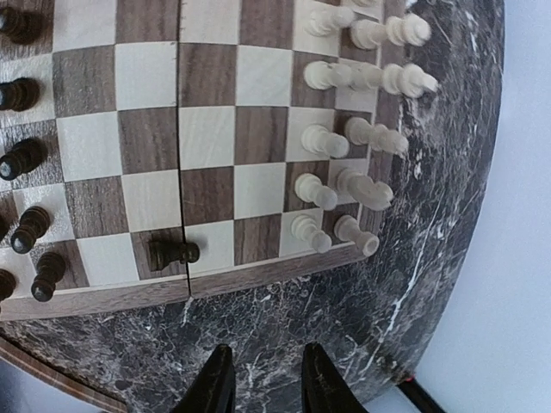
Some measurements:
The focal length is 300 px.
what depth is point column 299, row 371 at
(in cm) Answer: The camera is 29.8 cm from point column 299, row 371.
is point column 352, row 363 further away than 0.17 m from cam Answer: Yes
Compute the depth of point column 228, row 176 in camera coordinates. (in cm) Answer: Roughly 15.1 cm.
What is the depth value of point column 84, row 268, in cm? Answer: Approximately 13.6 cm.
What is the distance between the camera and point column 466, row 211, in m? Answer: 0.319 m.
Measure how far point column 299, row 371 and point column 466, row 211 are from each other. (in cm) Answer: The distance is about 28.4 cm.
